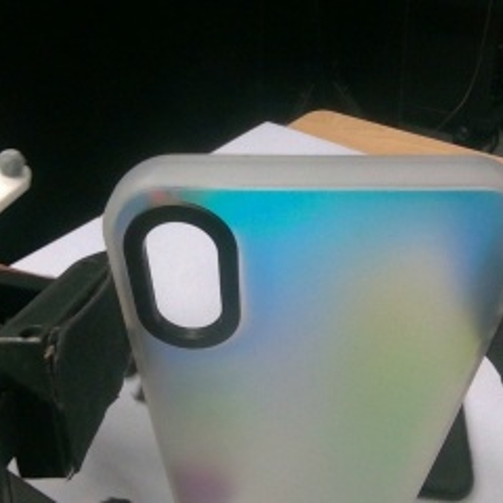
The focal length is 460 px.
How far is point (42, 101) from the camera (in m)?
1.017
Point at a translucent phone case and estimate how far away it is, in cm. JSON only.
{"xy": [321, 336], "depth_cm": 8.0}
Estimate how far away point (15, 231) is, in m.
1.114
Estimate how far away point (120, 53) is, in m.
1.101
